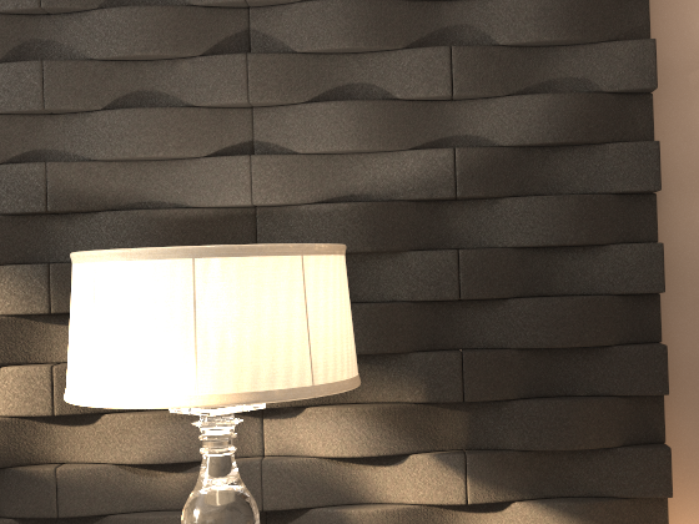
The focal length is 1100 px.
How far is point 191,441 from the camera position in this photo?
217 cm

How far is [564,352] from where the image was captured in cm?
215

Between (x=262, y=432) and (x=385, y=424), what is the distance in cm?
25

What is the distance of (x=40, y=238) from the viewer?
87.6 inches

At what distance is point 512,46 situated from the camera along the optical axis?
2150 mm

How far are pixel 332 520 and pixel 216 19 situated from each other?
1014 millimetres

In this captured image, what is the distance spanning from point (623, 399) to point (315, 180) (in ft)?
2.44

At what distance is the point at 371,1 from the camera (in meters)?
2.15

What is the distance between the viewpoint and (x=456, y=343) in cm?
217

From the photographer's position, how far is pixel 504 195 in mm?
2142

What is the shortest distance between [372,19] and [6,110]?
0.74m

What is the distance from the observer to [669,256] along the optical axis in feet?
7.19

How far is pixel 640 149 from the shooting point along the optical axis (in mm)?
2111

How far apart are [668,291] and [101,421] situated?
116 cm

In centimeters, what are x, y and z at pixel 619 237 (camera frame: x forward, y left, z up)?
(213, -53, 5)

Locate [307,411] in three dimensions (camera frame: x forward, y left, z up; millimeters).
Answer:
(2168, 81, -293)

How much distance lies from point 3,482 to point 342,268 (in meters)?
0.92

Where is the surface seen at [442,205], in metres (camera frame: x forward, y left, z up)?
(2.17, -0.19, 0.11)
